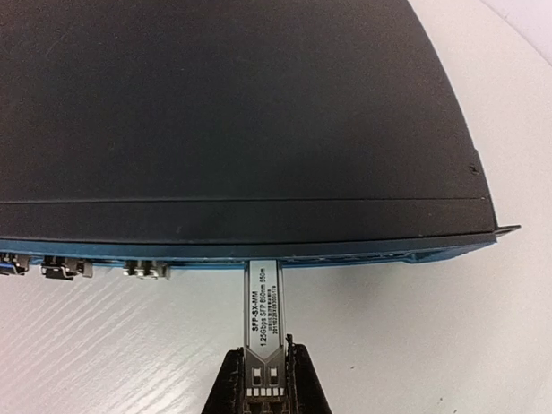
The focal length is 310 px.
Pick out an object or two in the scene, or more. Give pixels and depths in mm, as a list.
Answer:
- plug (262, 313): 93 mm
- switch (228, 107): 121 mm

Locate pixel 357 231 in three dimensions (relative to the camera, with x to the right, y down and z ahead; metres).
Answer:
(0.030, 0.009, 0.108)

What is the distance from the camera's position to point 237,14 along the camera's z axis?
0.14 metres

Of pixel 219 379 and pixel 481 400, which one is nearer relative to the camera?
pixel 219 379

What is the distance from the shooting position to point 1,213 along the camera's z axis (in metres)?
0.10

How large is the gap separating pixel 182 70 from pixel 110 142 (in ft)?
0.15

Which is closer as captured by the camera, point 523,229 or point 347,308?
point 347,308

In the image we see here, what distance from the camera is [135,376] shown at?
120mm

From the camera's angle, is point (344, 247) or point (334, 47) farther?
point (334, 47)

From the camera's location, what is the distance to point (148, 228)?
102 mm

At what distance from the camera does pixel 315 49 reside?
13.8cm

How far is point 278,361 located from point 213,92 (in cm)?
10.6

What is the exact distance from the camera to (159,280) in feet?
0.45

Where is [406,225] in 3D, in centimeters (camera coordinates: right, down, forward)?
(5.0, 0.7, 11.1)

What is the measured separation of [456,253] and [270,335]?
3.80 inches

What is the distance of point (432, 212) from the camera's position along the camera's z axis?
0.373 ft

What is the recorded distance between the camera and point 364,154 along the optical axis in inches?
4.69

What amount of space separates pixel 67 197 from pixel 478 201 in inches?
6.83
